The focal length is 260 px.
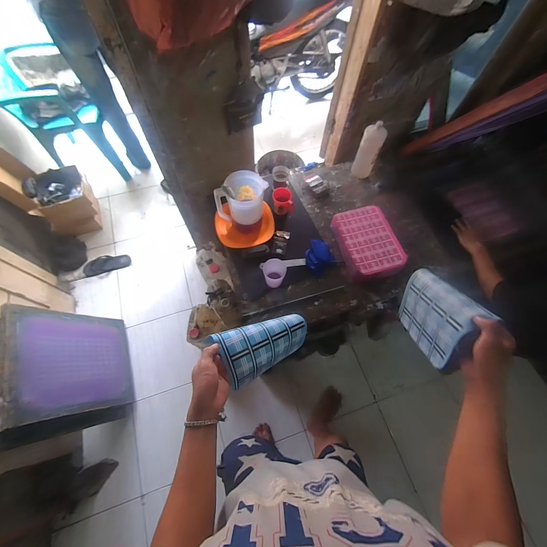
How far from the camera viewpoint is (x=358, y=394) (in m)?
1.509

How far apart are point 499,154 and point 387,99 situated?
0.823 meters

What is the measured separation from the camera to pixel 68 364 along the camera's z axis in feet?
4.104

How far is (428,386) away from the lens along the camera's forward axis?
1.477 meters

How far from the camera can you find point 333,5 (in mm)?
2037

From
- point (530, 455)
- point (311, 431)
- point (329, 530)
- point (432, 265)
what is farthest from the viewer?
point (530, 455)

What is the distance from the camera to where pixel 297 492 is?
12.95 inches

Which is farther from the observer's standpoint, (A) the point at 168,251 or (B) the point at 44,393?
(A) the point at 168,251

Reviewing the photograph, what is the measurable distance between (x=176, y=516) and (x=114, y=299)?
62.42 inches

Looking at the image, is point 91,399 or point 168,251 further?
point 168,251

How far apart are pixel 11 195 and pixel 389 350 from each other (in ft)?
7.580

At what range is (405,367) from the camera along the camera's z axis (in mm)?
1529

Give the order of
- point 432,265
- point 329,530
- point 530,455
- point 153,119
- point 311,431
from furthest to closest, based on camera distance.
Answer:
point 530,455, point 311,431, point 432,265, point 153,119, point 329,530

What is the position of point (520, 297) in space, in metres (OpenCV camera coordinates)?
(1.429, 0.139, 1.535)

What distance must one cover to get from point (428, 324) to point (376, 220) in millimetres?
633

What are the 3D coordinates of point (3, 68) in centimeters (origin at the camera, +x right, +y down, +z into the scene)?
(-165.6, -125.3, 162.2)

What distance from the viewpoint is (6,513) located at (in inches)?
39.23

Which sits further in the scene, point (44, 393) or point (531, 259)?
point (531, 259)

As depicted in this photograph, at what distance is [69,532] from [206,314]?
1.217 metres

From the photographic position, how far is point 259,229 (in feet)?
3.659

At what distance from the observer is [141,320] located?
1.668 meters

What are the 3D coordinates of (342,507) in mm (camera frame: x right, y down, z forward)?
(73, 246, 279)

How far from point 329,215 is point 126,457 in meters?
1.624
